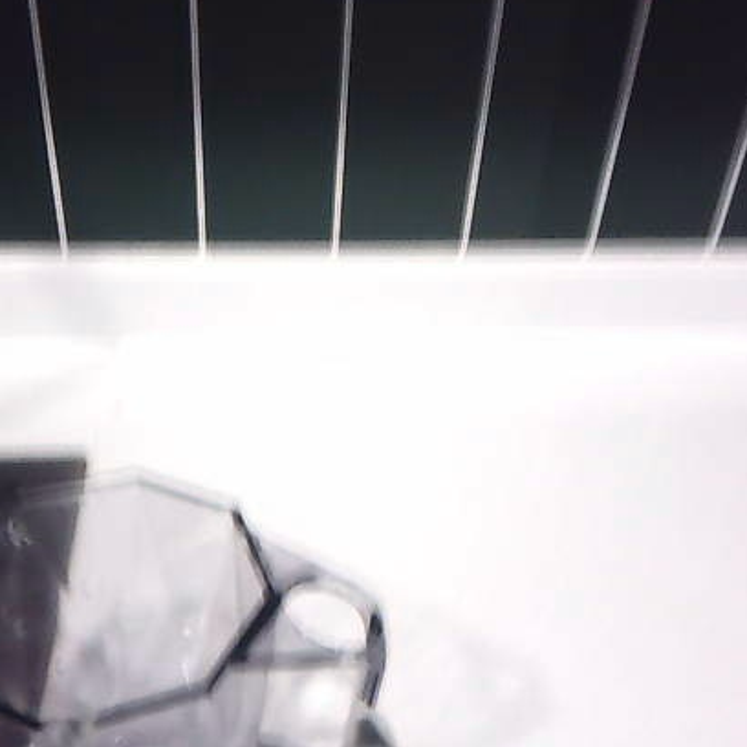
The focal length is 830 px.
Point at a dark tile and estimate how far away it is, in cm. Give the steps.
Pixel: (255, 103)
Edges: (204, 108), (335, 108)
Size in pixels = 335 − 204 = 131 px
True size ≈ 7.0 cm
Distance from the camera = focal length × true size ÷ size in pixels = 830 × 7.0 ÷ 131 = 44.4 cm
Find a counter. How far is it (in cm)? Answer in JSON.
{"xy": [584, 526], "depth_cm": 36.9}
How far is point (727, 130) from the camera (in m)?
0.473
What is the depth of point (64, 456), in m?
0.397
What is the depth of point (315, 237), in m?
0.482
